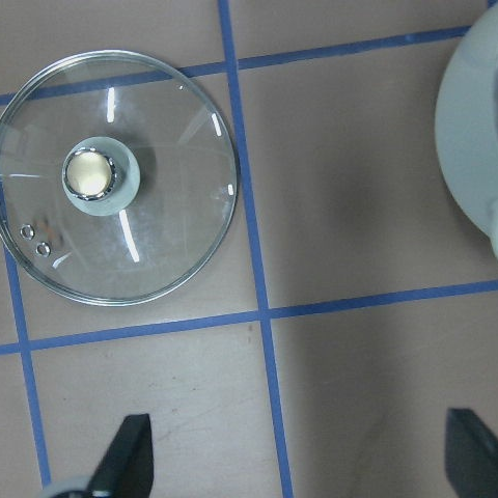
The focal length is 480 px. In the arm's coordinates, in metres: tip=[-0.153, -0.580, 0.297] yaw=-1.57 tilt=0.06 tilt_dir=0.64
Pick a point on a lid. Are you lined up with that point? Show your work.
Lid: at (113, 165)
Going straight down, the gripper lands at: (283, 293)
Error right in the picture: about -0.143 m
Error up in the picture: about 0.116 m
Picture right, in the arm's axes = (cos(yaw), sin(yaw)) = (cos(-1.57), sin(-1.57)) = (0.001, -1.000)
Picture up, in the arm's axes = (-sin(yaw), cos(yaw)) = (1.000, 0.001)
Move = error right * picture right + error up * picture up = -0.143 * (0.001, -1.000) + 0.116 * (1.000, 0.001) = (0.116, 0.143) m
Target = tip + move = (-0.153, -0.580) + (0.116, 0.143) = (-0.037, -0.437) m
Length of the move = sqrt(0.116^2 + 0.143^2) = 0.184 m
Lined up (within 0.02 m)? 0.184 >= 0.02, so no
